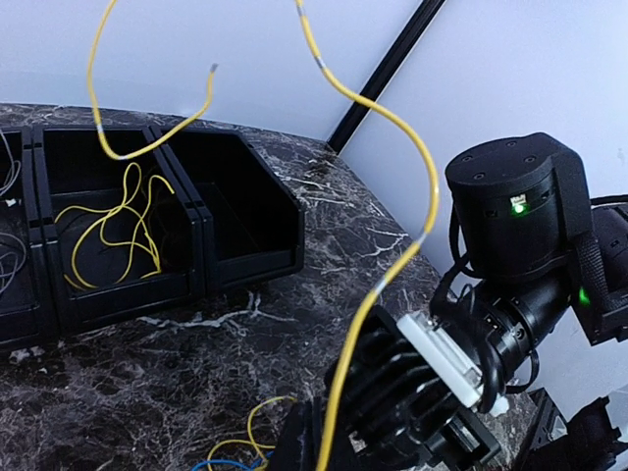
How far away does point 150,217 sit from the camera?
29.6 cm

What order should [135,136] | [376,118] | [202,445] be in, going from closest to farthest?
[202,445] → [135,136] → [376,118]

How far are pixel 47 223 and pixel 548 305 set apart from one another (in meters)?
0.31

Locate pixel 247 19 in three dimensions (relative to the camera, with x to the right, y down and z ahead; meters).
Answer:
(-0.096, -0.360, 0.473)

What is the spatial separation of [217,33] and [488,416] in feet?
2.30

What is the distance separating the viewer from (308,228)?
46.9 centimetres

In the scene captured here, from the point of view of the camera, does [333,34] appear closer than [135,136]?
No

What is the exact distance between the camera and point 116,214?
0.30 m

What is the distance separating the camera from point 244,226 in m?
0.39

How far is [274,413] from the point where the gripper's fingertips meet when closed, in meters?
0.18

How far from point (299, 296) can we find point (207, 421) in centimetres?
17.5

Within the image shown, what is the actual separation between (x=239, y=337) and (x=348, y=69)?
2.014 feet

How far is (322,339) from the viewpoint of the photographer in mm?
335

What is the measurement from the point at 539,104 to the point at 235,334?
0.62 metres

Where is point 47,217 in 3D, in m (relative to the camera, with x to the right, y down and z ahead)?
(-0.167, -0.013, 0.173)

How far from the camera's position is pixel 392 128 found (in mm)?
724

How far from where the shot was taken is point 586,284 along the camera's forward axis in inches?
5.25

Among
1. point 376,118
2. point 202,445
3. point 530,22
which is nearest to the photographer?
point 202,445

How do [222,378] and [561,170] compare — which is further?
[222,378]

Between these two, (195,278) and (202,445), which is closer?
(202,445)

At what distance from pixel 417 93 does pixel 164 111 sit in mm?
522

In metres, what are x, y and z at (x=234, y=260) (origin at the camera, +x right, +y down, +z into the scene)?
(-0.062, 0.021, 0.288)

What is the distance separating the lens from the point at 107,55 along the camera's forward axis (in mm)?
392

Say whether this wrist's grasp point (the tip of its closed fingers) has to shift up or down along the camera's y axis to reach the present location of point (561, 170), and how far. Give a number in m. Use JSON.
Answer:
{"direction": "up", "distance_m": 0.085}

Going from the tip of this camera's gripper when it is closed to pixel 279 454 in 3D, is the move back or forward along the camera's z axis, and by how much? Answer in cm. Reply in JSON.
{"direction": "back", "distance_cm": 2.8}

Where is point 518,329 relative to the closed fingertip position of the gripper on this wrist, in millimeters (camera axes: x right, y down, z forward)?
(111, -5, 59)

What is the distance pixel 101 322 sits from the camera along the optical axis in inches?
7.87
